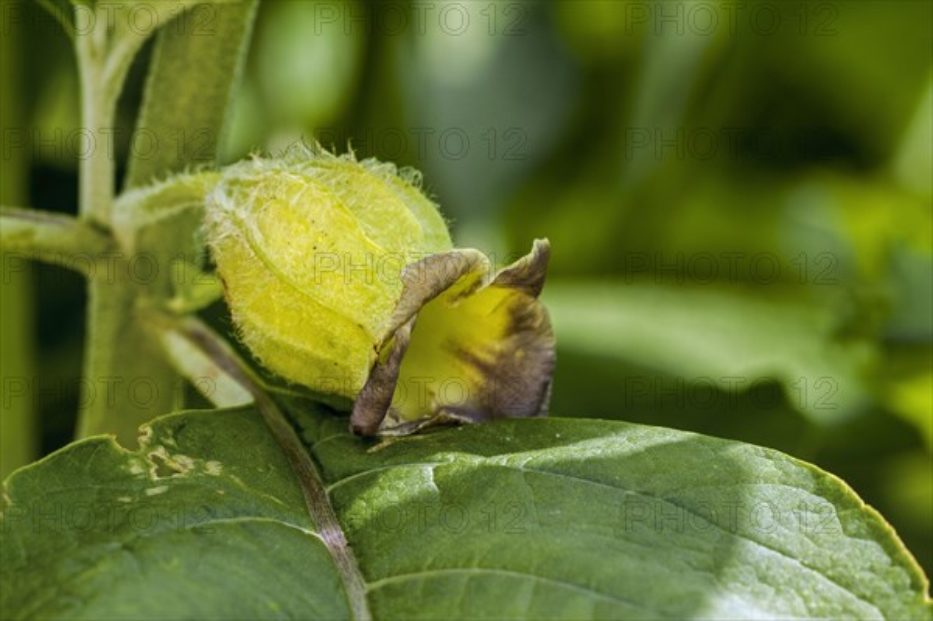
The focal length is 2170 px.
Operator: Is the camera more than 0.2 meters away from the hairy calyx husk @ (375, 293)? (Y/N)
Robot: N
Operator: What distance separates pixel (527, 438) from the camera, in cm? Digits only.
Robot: 16.2
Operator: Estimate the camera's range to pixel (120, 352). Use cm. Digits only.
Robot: 18.3
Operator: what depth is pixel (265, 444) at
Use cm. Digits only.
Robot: 16.6
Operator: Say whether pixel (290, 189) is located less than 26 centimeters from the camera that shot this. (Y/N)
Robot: Y
